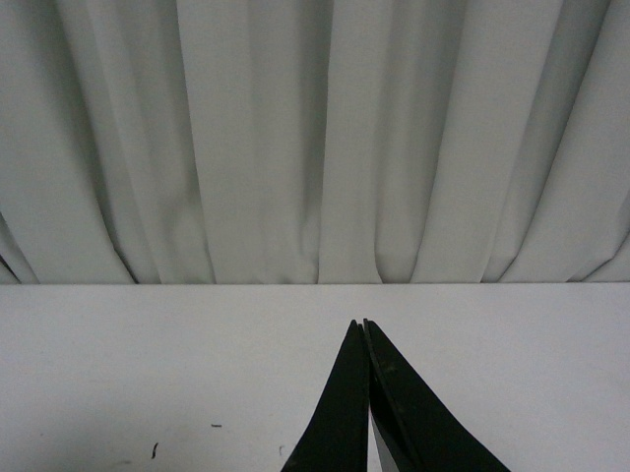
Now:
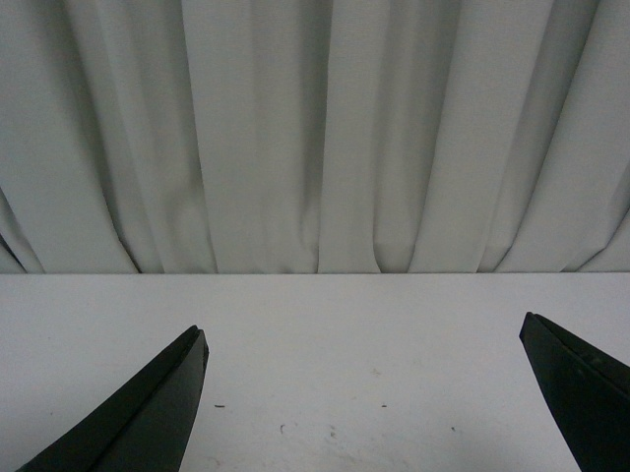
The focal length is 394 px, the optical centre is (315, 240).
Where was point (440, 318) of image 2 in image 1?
[444, 330]
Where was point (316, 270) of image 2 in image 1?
[316, 281]
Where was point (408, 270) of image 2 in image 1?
[410, 281]
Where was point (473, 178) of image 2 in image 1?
[478, 187]
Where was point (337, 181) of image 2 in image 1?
[337, 190]
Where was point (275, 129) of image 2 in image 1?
[273, 137]
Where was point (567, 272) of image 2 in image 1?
[573, 282]
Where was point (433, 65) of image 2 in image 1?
[437, 71]
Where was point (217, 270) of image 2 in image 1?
[215, 281]
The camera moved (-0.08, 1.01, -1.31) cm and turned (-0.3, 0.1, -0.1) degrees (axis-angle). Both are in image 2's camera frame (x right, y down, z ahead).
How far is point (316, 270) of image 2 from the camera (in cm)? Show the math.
Same point in image 1: (316, 281)
Lens distortion: small
With the camera's turn undone = (316, 281) rotated by (0.3, -0.1, 0.1) degrees = (315, 279)
Shift in y = 279 - 270 = 9 px, too small to triangulate
Depth ~ 56.8 cm
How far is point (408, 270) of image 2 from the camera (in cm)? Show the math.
Same point in image 1: (410, 281)
Lens distortion: small
With the camera's turn undone = (410, 281) rotated by (0.3, -0.1, 0.1) degrees = (409, 279)
Shift in y = 279 - 270 = 9 px, too small to triangulate
Depth ~ 56.6 cm
